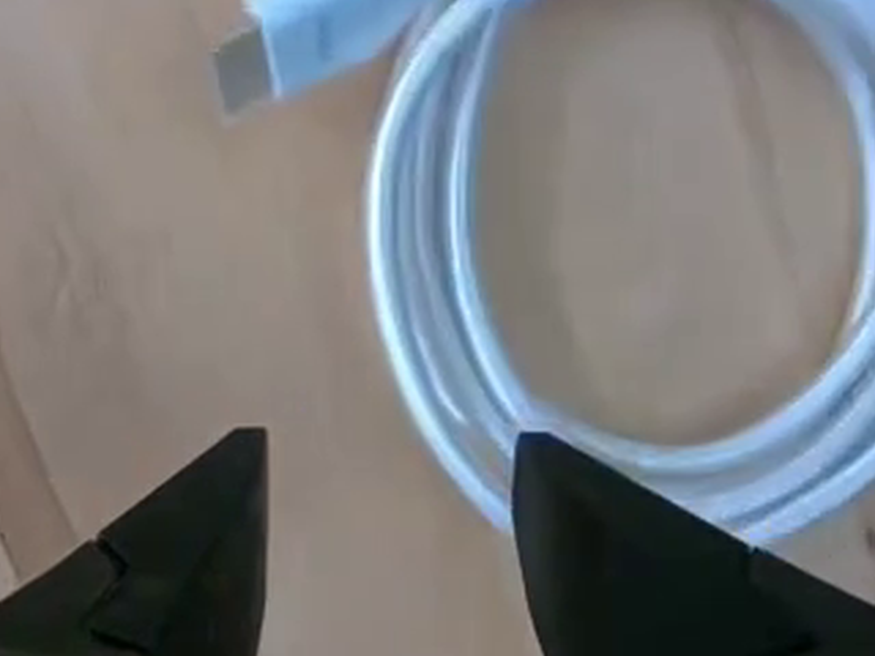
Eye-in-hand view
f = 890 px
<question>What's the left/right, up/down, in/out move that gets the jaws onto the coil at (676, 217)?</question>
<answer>right 0.072 m / up 0.012 m / forward 0.100 m</answer>
